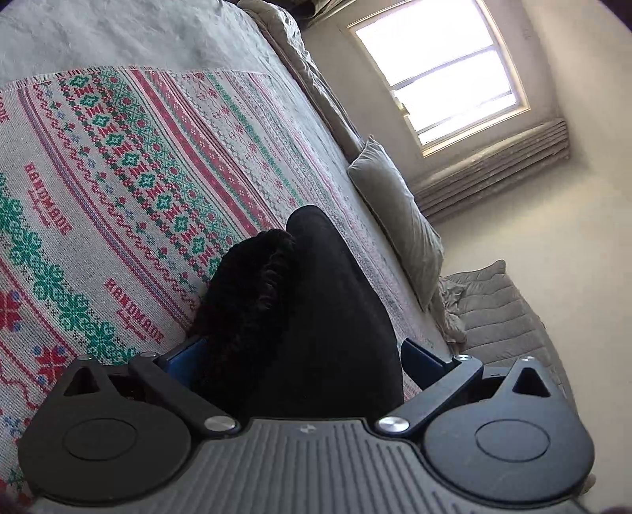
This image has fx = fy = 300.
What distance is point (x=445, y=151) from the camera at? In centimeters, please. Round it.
228cm

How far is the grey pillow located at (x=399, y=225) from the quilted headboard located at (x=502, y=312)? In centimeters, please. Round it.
113cm

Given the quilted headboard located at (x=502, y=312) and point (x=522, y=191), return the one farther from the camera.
point (x=522, y=191)

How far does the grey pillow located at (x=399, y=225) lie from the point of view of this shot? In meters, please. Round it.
0.96m

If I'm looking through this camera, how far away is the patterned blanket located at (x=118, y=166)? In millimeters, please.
135mm

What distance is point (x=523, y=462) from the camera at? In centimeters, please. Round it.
4cm

